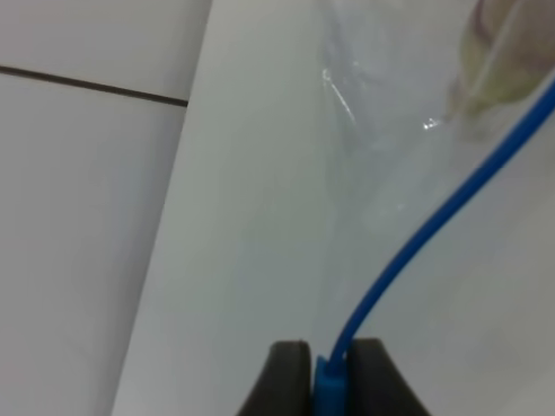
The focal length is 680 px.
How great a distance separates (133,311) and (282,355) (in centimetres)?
27.7

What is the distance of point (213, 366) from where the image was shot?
1.031 ft

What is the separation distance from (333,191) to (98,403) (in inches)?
8.23

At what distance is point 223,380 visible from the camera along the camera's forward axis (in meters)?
0.31

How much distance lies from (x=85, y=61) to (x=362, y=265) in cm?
18.3

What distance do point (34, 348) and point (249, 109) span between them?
0.18m

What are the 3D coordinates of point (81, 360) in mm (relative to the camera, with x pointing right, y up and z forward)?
(-108, -85, 386)

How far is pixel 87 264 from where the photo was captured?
371 millimetres

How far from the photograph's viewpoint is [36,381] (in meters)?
0.38

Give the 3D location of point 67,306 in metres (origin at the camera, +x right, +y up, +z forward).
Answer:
(-0.112, -0.053, 0.374)

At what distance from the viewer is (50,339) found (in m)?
0.38

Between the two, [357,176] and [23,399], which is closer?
[357,176]

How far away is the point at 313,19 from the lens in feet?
0.94

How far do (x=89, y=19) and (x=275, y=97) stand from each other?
112 millimetres

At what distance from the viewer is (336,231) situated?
0.26 metres

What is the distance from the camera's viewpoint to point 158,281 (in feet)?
1.15

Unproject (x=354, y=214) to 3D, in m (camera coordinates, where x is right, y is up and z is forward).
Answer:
(0.029, -0.003, 0.259)

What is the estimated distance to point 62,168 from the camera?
349mm

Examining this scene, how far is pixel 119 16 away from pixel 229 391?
18.9 cm

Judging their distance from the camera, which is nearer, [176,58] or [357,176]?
[357,176]
